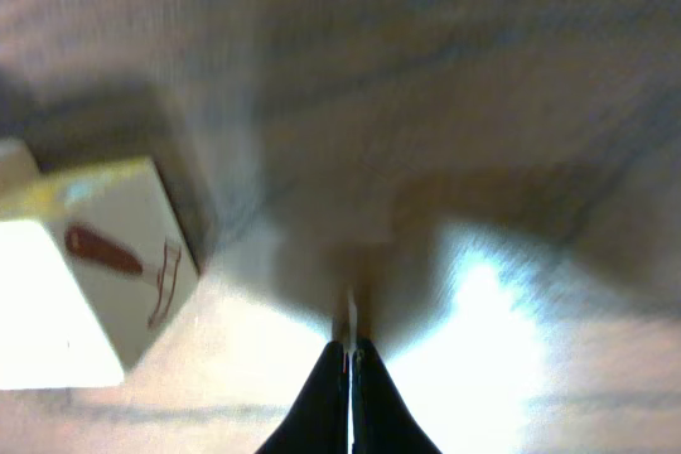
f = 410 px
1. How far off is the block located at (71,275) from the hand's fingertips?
About 5.9cm
